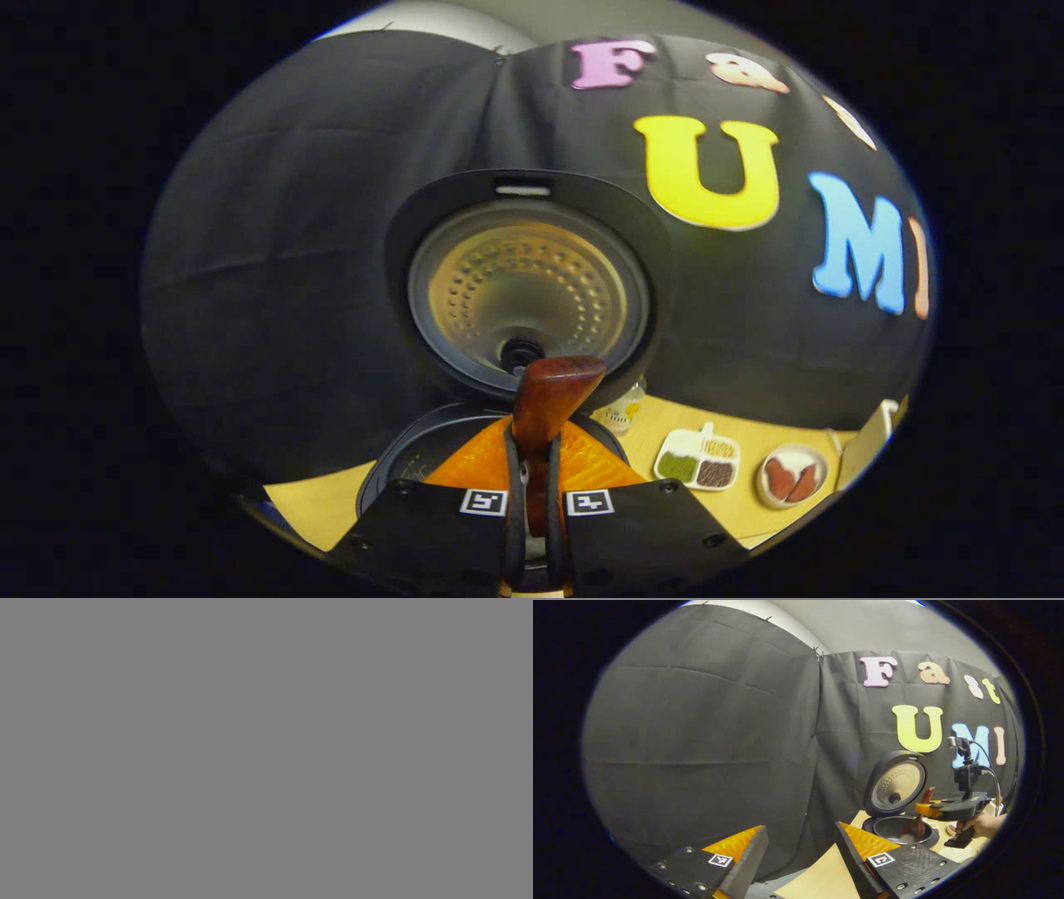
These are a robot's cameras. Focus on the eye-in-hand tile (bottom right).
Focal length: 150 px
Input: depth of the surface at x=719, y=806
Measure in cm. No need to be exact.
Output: 54
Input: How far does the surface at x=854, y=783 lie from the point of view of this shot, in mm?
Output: 910
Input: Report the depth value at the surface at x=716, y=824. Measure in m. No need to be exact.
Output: 0.51
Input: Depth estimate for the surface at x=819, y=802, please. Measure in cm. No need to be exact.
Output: 103
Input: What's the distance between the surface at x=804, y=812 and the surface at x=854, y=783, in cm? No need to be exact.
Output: 42
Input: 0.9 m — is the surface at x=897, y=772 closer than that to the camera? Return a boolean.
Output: True
